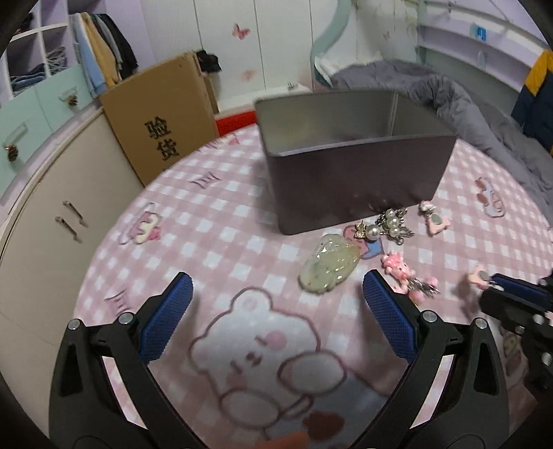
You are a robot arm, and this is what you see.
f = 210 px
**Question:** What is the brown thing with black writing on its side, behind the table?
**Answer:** A cardboard box

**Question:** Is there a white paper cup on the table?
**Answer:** No, there is no paper cup on the table.

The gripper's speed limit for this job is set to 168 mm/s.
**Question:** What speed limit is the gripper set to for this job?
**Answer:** The gripper's speed limit is set to 168 mm/s.

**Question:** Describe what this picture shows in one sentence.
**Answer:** A gripper with blue-padded fingers reaches toward a pale green carved piece and some small beaded trinkets beside a dark open container on a table with a pink and white cartoon-patterned cover.

**Question:** What depth would a depth sensor at the camera report for the pink checked tablecloth at (214, 228), in centimetres? A rough figure will do.
**Answer:** Around 16 cm.

**Question:** Is distance camera to the dark open tin box at (359, 162) smaller than 5 cm? Reply YES or NO.
**Answer:** NO

